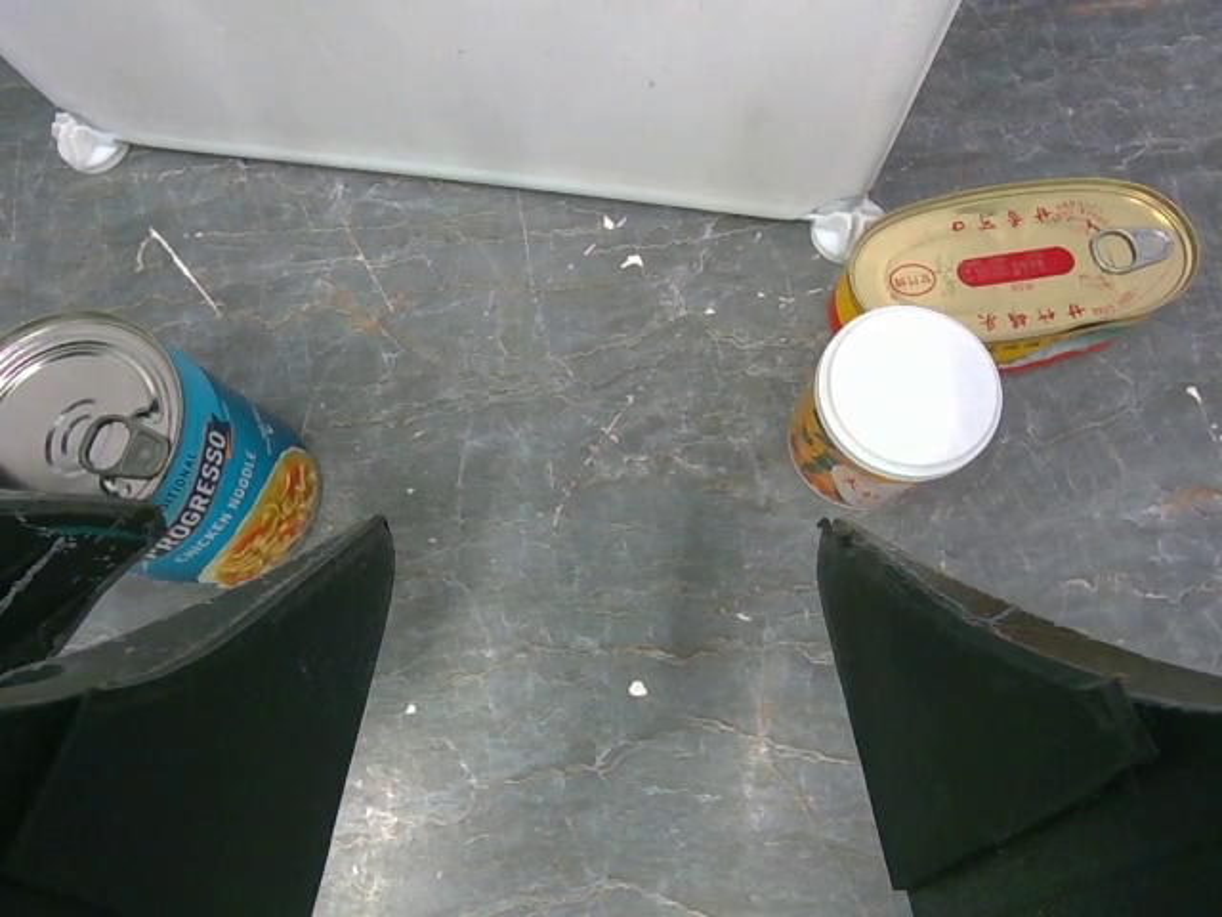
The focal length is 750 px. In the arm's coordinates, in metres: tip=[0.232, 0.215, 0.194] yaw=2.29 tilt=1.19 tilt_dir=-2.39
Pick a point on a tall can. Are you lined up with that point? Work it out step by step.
Tall can: at (107, 411)
Spot straight below the gripper: (634, 624)
Error right in the picture ≈ -0.172 m
Error up in the picture ≈ 0.060 m
Picture right, in the arm's axes = (cos(yaw), sin(yaw)) = (cos(2.29), sin(2.29)) = (-0.659, 0.752)
Picture up, in the arm's axes = (-sin(yaw), cos(yaw)) = (-0.752, -0.659)
Move = error right · picture right + error up · picture up = -0.172 · (-0.659, 0.752) + 0.060 · (-0.752, -0.659) = (0.068, -0.169) m
New position = tip + move = (0.232, 0.215) + (0.068, -0.169) = (0.300, 0.046) m
Distance to move = √(0.068² + (-0.169)²) = 0.182 m
Lined up (within 0.02 m)? 0.182 ≥ 0.02, so no
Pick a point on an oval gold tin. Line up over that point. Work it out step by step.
Oval gold tin: at (1045, 266)
Spot straight below the gripper: (634, 624)
Error right in the picture ≈ 0.179 m
Error up in the picture ≈ 0.145 m
Picture right, in the arm's axes = (cos(yaw), sin(yaw)) = (cos(2.29), sin(2.29)) = (-0.659, 0.752)
Picture up, in the arm's axes = (-sin(yaw), cos(yaw)) = (-0.752, -0.659)
Move = error right · picture right + error up · picture up = 0.179 · (-0.659, 0.752) + 0.145 · (-0.752, -0.659) = (-0.227, 0.039) m
New position = tip + move = (0.232, 0.215) + (-0.227, 0.039) = (0.005, 0.254) m
Distance to move = √((-0.227)² + 0.039²) = 0.230 m
Lined up before the move (within 0.02 m)? 0.230 ≥ 0.02, so no
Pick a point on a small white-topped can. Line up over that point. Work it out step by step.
Small white-topped can: at (902, 405)
Spot straight below the gripper: (634, 624)
Error right in the picture ≈ 0.100 m
Error up in the picture ≈ 0.070 m
Picture right, in the arm's axes = (cos(yaw), sin(yaw)) = (cos(2.29), sin(2.29)) = (-0.659, 0.752)
Picture up, in the arm's axes = (-sin(yaw), cos(yaw)) = (-0.752, -0.659)
Move = error right · picture right + error up · picture up = 0.100 · (-0.659, 0.752) + 0.070 · (-0.752, -0.659) = (-0.119, 0.029) m
New position = tip + move = (0.232, 0.215) + (-0.119, 0.029) = (0.113, 0.244) m
Distance to move = √((-0.119)² + 0.029²) = 0.122 m
Lined up before the move (within 0.02 m)? 0.122 ≥ 0.02, so no
